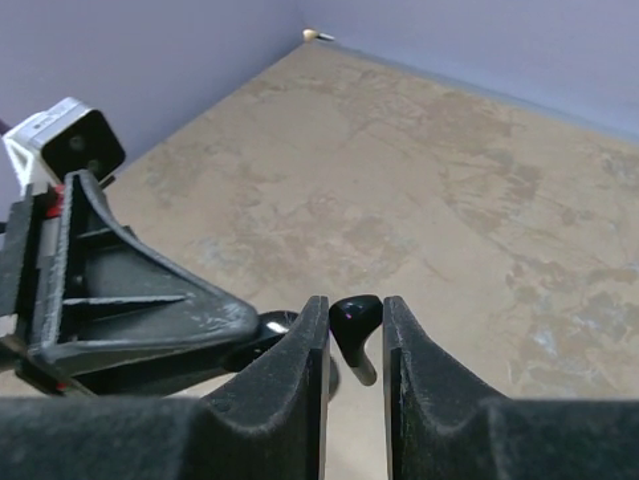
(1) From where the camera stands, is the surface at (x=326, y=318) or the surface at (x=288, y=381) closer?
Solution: The surface at (x=288, y=381) is nearer the lens.
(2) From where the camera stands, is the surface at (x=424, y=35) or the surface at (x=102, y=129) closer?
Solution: The surface at (x=102, y=129) is nearer the lens.
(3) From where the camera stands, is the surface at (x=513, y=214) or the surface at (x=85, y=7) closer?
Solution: The surface at (x=513, y=214) is nearer the lens.
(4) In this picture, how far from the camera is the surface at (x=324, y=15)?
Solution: It's roughly 0.777 metres from the lens.
